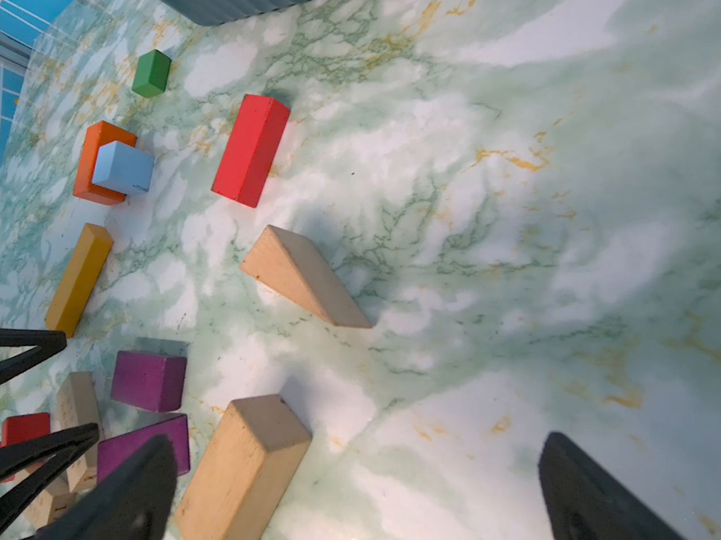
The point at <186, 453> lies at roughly 21.6 cm from the camera.
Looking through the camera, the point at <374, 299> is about 17.0 cm away.
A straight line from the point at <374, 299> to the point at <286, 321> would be 5.1 cm long.
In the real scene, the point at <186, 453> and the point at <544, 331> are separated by 19.7 cm, point to point.
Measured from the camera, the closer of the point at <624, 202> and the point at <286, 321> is the point at <624, 202>.
